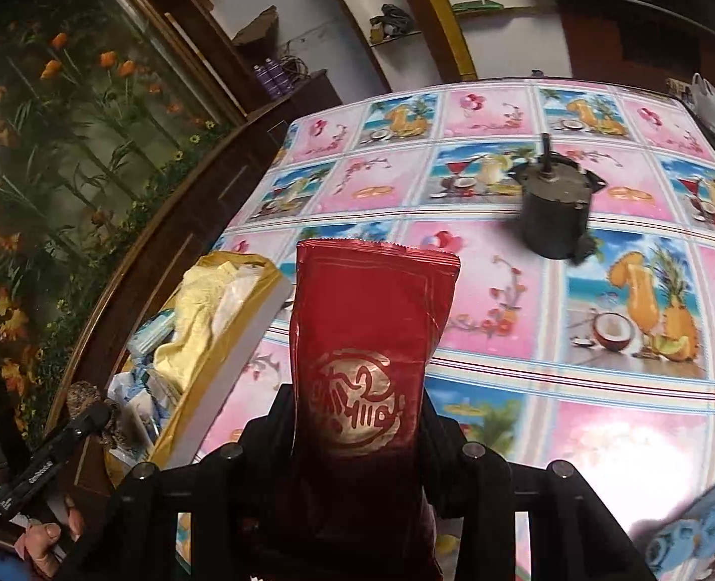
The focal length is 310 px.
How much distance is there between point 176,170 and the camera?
1037 mm

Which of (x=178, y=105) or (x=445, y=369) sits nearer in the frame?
(x=445, y=369)

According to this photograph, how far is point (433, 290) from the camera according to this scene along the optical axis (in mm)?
103

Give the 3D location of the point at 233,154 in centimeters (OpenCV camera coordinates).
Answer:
(-54.4, -61.2, 119.9)

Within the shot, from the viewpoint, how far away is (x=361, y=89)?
145.3 centimetres

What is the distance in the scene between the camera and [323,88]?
142.2 cm

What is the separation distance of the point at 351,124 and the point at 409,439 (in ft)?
1.712

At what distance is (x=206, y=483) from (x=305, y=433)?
41 mm

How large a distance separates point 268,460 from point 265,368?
0.200 metres

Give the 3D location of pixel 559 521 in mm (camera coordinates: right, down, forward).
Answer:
(50, 55, 47)

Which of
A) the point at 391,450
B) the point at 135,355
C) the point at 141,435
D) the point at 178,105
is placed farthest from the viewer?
the point at 178,105

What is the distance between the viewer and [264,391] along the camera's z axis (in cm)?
25.1

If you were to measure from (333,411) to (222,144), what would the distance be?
4.541 ft

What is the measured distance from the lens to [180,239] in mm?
1032

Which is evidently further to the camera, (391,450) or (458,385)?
(458,385)

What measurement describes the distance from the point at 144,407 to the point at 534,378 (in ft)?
1.113

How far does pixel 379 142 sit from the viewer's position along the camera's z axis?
42.9 cm

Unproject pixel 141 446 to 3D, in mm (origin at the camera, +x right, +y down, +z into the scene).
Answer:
(-221, 155, 228)

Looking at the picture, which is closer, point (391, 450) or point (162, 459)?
point (391, 450)

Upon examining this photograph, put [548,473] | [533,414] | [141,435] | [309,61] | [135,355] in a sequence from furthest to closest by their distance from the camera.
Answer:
1. [309,61]
2. [135,355]
3. [141,435]
4. [533,414]
5. [548,473]

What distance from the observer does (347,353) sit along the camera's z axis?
100mm

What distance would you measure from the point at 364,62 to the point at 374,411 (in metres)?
1.738

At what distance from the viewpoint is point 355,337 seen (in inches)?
3.95
